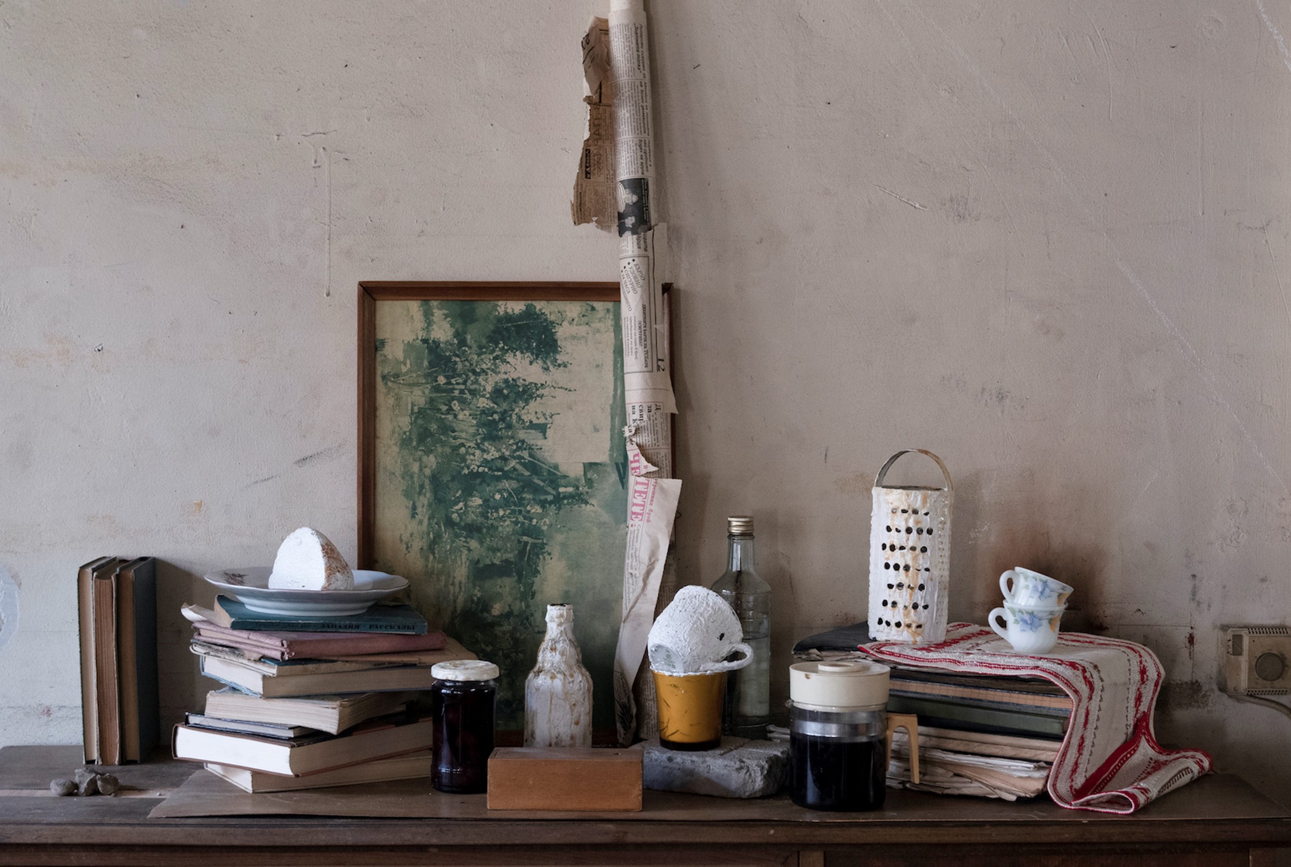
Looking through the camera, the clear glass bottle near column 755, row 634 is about 1.6 metres away.
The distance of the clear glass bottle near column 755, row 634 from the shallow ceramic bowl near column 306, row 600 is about 0.5 metres.
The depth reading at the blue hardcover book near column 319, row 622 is 1.5 metres.
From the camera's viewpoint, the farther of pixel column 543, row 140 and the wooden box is pixel column 543, row 140.
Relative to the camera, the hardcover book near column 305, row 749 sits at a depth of 1.4 metres.
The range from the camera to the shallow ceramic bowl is 1.5 metres.
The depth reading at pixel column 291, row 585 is 1.5 metres.
